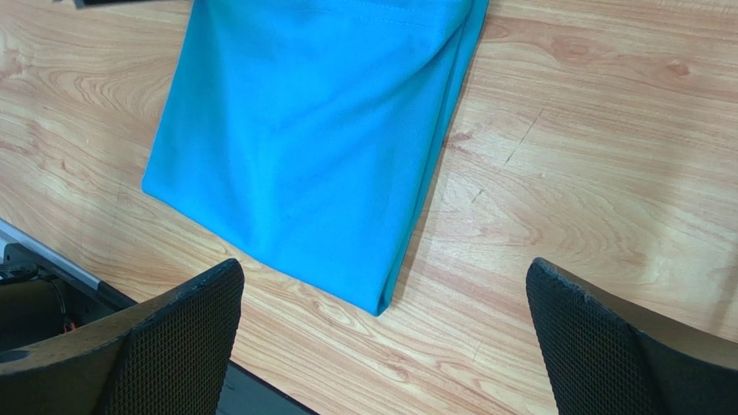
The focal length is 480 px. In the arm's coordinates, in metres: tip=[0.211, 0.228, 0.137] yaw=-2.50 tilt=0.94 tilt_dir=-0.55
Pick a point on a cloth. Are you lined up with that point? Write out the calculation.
Cloth: at (328, 45)
Spot straight below the gripper: (496, 233)
Error right in the picture ≈ -0.099 m
Error up in the picture ≈ 0.114 m
Picture right, in the arm's axes = (cos(yaw), sin(yaw)) = (cos(-2.50), sin(-2.50)) = (-0.801, -0.598)
Picture up, in the arm's axes = (-sin(yaw), cos(yaw)) = (0.598, -0.801)
Move = error right × picture right + error up × picture up = -0.099 × (-0.801, -0.598) + 0.114 × (0.598, -0.801) = (0.147, -0.032) m
Goal = tip + move = (0.211, 0.228) + (0.147, -0.032) = (0.358, 0.196) m
Length of the move = √(0.147² + (-0.032)²) = 0.150 m
Lined up (within 0.02 m)? 0.150 ≥ 0.02, so no
